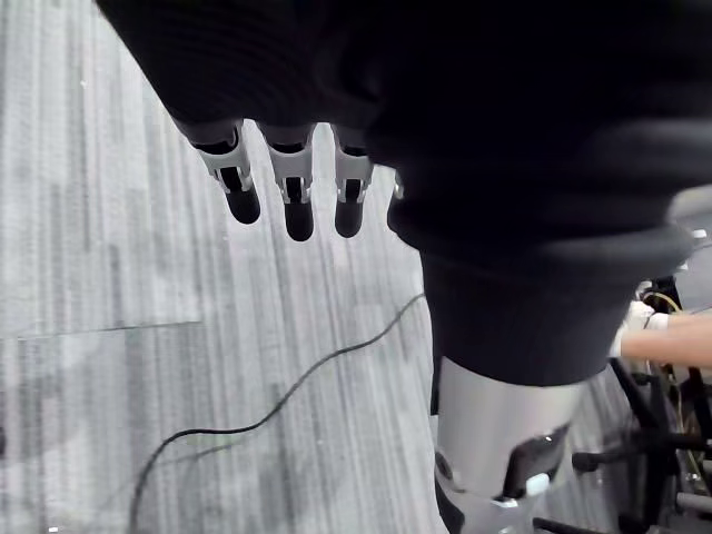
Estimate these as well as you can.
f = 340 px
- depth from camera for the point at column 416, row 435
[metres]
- Close to 0.753 m.
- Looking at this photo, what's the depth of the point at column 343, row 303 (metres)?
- Somewhere near 0.715 m.
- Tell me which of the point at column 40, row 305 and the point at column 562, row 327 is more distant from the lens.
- The point at column 40, row 305 is more distant.
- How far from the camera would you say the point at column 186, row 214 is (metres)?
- Somewhere near 0.585 m.
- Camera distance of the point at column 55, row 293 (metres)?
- 0.471 m from the camera.
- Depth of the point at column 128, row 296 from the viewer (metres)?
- Close to 0.517 m.
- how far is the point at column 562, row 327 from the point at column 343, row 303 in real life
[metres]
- Looks like 0.661 m.
